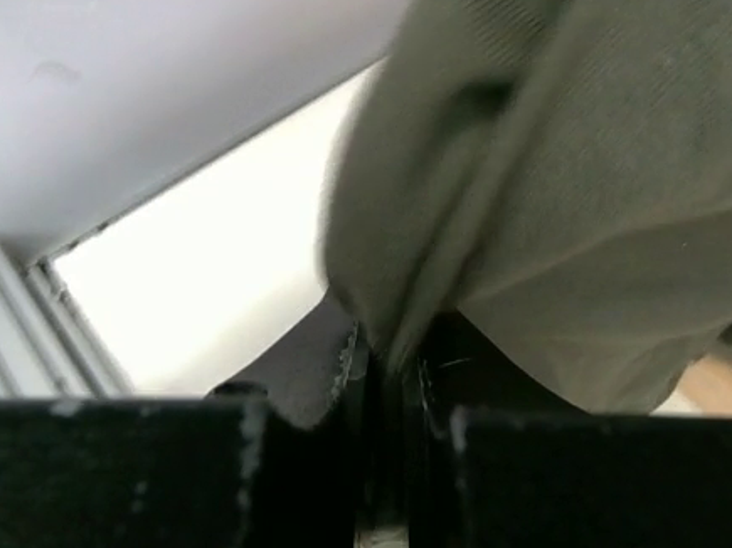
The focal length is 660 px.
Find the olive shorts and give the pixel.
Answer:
(650, 143)

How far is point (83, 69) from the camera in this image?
505 millimetres

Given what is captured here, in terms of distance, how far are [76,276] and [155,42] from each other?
218 millimetres

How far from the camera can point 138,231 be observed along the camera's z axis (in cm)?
62.1

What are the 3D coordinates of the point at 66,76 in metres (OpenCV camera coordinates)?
(-0.225, -0.149, 0.499)

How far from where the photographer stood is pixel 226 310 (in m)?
0.573

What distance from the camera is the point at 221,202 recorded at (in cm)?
63.8

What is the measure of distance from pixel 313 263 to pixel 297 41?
8.42 inches

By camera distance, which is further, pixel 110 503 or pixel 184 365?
pixel 184 365

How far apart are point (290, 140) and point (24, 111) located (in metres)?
0.256

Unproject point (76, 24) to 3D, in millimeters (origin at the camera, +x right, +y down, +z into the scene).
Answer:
(-210, -181, 478)

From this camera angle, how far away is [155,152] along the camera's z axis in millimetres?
601

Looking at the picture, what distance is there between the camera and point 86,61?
0.503 metres

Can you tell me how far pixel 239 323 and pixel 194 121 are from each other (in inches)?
7.60

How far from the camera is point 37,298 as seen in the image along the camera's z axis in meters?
0.596

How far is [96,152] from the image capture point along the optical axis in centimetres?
56.1

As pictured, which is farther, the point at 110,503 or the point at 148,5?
the point at 148,5

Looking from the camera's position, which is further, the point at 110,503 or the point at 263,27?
the point at 263,27
